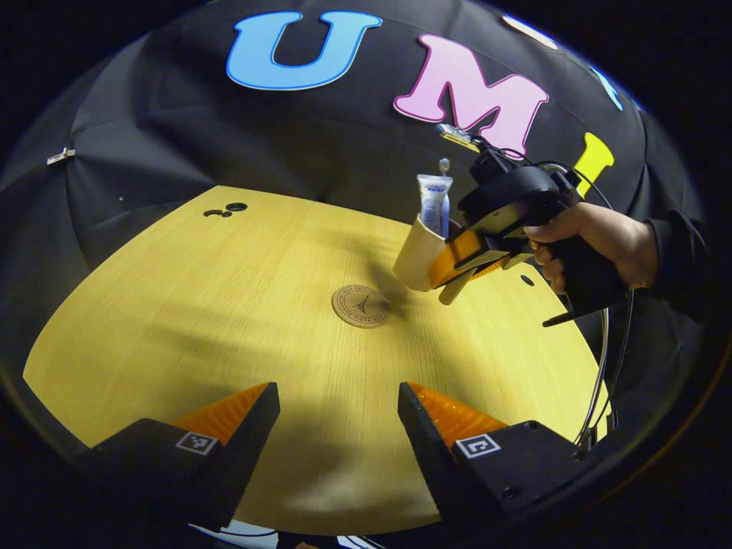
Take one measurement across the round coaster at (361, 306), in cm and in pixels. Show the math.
Real span ≈ 9.2 cm
Edge pixels: (332, 299), (389, 313)
Apparent span = √((389 − 332)² + (313 − 299)²) = 59 px
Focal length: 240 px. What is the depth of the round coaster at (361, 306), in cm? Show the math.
Distance from the camera = focal length × real span / apparent span = 240 × 9.2 / 59 = 37.4 cm
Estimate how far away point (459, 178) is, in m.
0.513
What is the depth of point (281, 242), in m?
0.453
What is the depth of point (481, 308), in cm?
43.7
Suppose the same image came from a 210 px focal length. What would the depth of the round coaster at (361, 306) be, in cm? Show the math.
Distance from the camera = focal length × real span / apparent span = 210 × 9.2 / 59 = 32.7 cm
